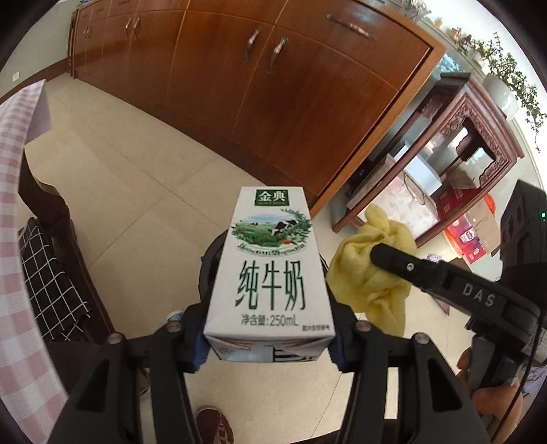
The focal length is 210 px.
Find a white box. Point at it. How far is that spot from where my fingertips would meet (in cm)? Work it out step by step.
Where the fingertips would meet: at (266, 286), depth ~ 13.1 cm
White box: at (270, 306), depth ~ 8.4 cm
Forward = object depth - fingertip depth = 8.4 - 13.1 = -4.7 cm
Right of the fingertips ~ 0.2 cm
Down from the fingertips ~ -0.4 cm
Distance = sqrt(forward**2 + right**2 + down**2) = sqrt((-4.7)**2 + 0.2**2 + (-0.4)**2) = 4.7 cm
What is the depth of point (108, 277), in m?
0.42
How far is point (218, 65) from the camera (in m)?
0.51
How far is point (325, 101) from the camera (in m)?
0.47
